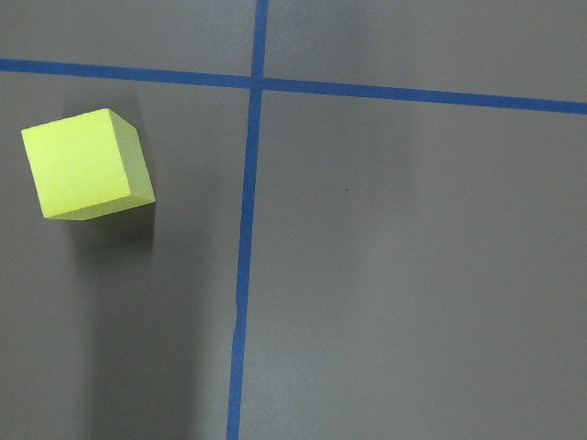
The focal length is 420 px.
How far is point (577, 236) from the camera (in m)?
0.360
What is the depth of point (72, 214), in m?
0.297
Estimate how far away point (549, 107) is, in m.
0.362
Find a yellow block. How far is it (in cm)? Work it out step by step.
Position in the image: (87, 166)
Edge pixels: (34, 180), (142, 152)
Apparent size = sqrt((142 - 34)**2 + (180 - 152)**2) = 112 px
Real size ~ 7.9 cm
Depth = focal length * real size / apparent size = 420 * 7.9 / 112 = 29.6 cm
